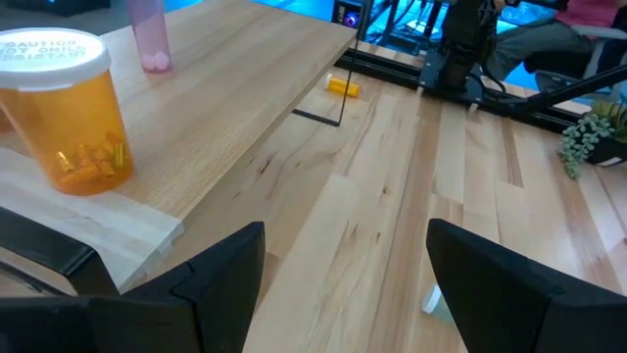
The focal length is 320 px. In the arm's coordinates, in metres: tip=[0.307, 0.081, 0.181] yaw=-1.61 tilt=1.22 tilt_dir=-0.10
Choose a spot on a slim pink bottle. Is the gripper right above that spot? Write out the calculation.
Slim pink bottle: at (152, 39)
Going straight down, the gripper lands: below the picture
Error right in the picture ≈ -0.135 m
Error up in the picture ≈ 0.177 m
Picture right, in the arm's axes = (cos(yaw), sin(yaw)) = (cos(-1.61), sin(-1.61)) = (-0.039, -0.999)
Picture up, in the arm's axes = (-sin(yaw), cos(yaw)) = (0.999, -0.039)
Move = error right × picture right + error up × picture up = -0.135 × (-0.039, -0.999) + 0.177 × (0.999, -0.039) = (0.182, 0.128) m
Goal = tip + move = (0.307, 0.081) + (0.182, 0.128) = (0.489, 0.209) m
Distance to move = √(0.182² + 0.128²) = 0.223 m
Lined up (within 0.02 m)? 0.223 ≥ 0.02, so no
